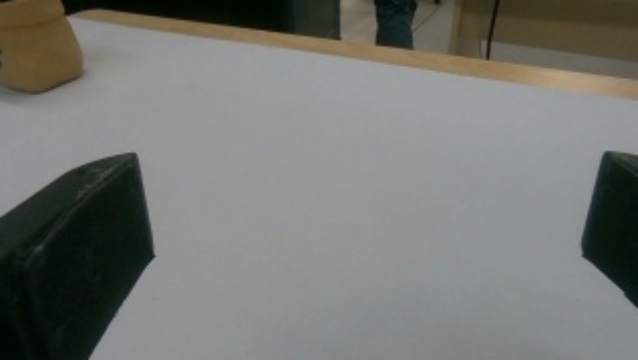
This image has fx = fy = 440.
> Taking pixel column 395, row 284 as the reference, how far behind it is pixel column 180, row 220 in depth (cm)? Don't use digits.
Five centimetres.
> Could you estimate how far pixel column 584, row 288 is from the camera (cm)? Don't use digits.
Nineteen centimetres.
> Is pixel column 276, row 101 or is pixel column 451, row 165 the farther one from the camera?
Pixel column 276, row 101.
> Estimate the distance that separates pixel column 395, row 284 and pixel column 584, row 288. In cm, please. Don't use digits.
Nine centimetres.
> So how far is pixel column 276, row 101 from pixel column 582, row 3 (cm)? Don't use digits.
One hundred thirty-four centimetres.
